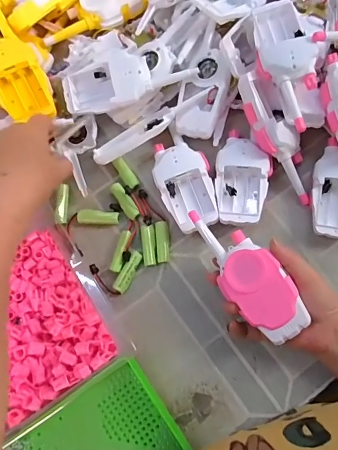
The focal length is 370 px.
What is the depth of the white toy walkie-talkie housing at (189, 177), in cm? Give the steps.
Edge pixels: (173, 133), (212, 224)
Actual size ≈ 12.3 cm
Apparent size = √((212 − 173)² + (224 − 133)²) = 99 px
Depth = focal length × actual size ÷ apparent size = 370 × 12.3 ÷ 99 = 46.0 cm
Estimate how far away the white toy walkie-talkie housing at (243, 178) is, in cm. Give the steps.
Edge pixels: (248, 139), (226, 224)
Actual size ≈ 10.9 cm
Apparent size = √((248 − 226)² + (224 − 139)²) = 88 px
Depth = focal length × actual size ÷ apparent size = 370 × 10.9 ÷ 88 = 45.8 cm
